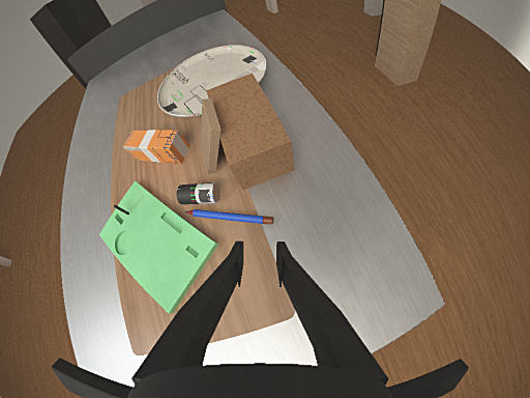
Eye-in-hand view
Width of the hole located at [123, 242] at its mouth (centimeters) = 4
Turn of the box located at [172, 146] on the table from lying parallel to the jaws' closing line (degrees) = 13
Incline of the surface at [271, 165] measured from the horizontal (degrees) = 90
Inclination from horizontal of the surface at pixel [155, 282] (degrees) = 0
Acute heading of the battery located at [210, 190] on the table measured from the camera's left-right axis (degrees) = 1
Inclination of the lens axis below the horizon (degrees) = 65
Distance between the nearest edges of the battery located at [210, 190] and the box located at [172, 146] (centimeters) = 5
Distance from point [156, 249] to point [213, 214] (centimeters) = 9
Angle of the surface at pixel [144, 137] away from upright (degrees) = 90
